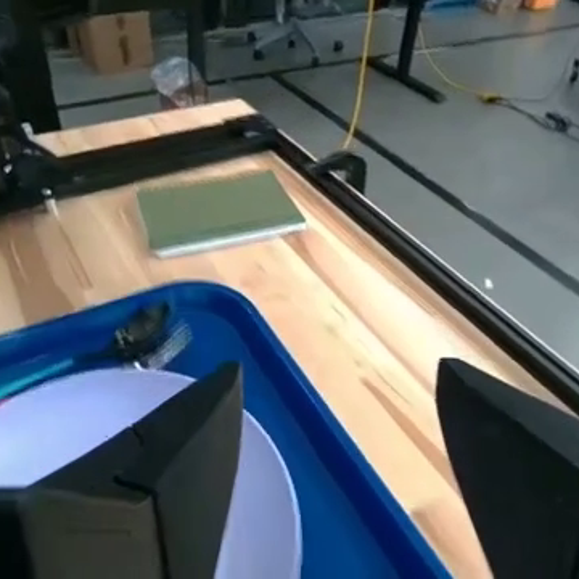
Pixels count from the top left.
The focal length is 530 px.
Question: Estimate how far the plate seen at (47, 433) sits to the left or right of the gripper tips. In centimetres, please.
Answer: 19.2 cm to the left.

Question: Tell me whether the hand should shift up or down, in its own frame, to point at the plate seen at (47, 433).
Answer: Down.

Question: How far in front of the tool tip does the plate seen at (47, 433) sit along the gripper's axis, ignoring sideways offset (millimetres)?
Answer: 219 mm.

